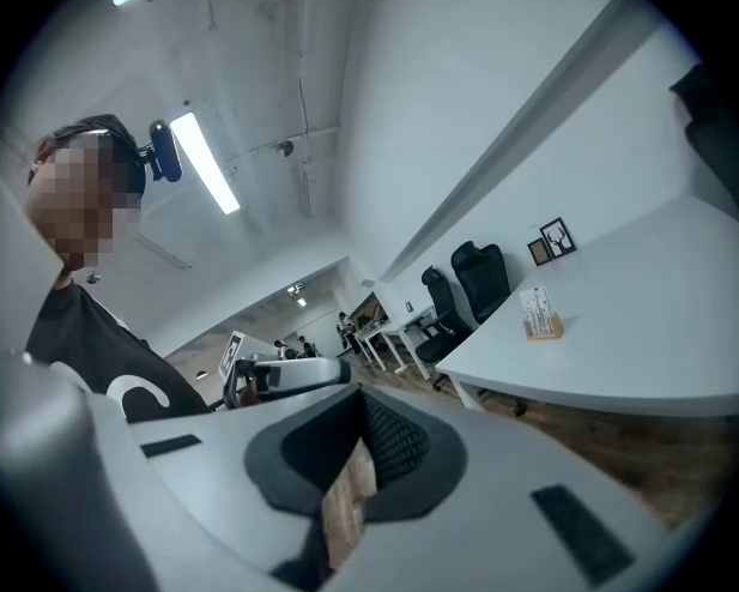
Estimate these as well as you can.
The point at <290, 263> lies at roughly 276.0 centimeters from the camera.
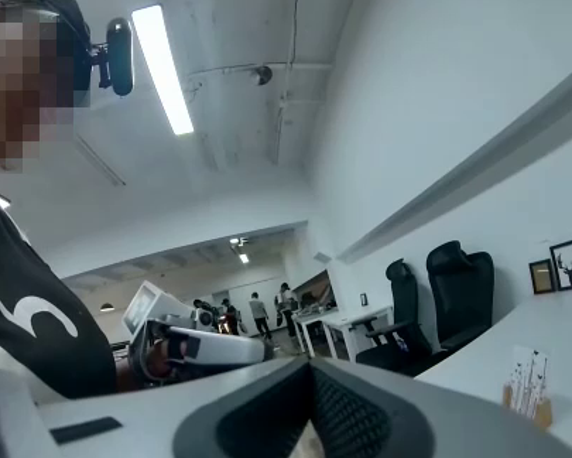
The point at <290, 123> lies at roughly 249.6 centimeters from the camera.
